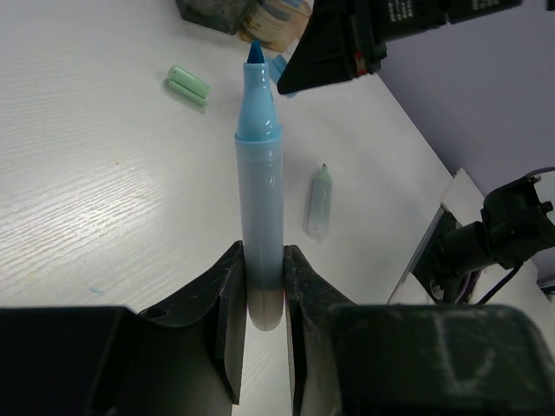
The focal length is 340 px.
**Tell me how far into the scene the spot at (414, 293) sits, measured from the camera.
[A] 41.6 centimeters
[B] 64.4 centimeters**
A

**Tell me how far into the scene the spot at (115, 107) sits, measured from the camera.
[A] 43.6 centimeters
[B] 28.0 centimeters**
B

**Tell me how far into the scene the spot at (150, 233) sits, measured from the camera.
[A] 25.1 centimeters
[B] 50.3 centimeters
[C] 100.9 centimeters
[D] 202.2 centimeters**
A

